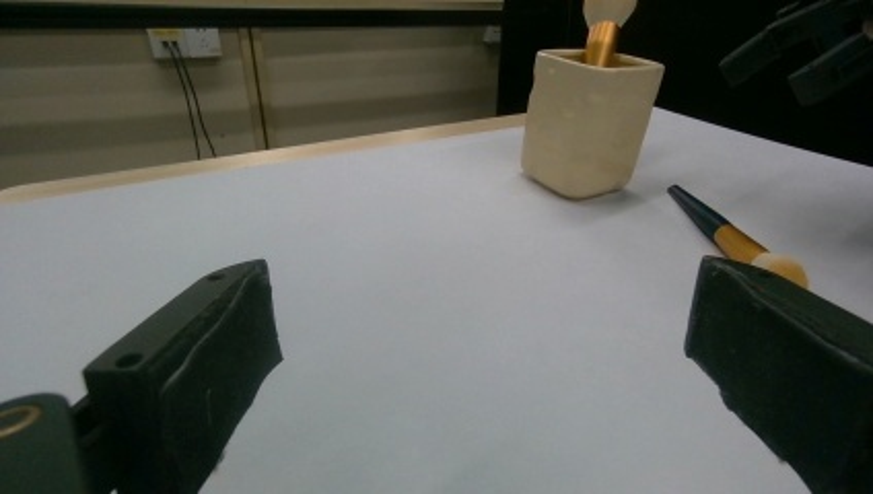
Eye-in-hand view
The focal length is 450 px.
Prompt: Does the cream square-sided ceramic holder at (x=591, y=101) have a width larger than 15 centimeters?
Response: no

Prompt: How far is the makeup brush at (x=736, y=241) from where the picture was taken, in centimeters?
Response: 30.6 centimeters

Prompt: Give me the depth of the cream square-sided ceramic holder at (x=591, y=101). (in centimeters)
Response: 33.4 centimeters

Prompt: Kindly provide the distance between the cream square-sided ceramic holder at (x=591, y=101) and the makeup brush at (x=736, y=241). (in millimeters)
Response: 141 millimeters

